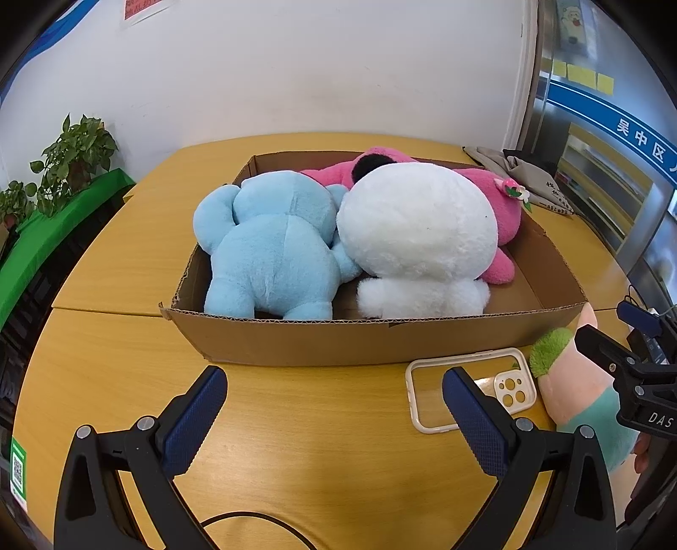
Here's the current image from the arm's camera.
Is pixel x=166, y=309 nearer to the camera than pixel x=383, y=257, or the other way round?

pixel x=166, y=309

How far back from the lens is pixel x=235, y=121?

roughly 72.3 cm

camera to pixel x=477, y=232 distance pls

roughly 18.8 cm

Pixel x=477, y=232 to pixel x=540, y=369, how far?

roughly 15.8 cm

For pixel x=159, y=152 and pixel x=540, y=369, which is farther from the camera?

pixel x=159, y=152

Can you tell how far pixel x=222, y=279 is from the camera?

roughly 19.7 cm

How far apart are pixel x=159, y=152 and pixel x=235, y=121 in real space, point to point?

roughly 35.7 cm

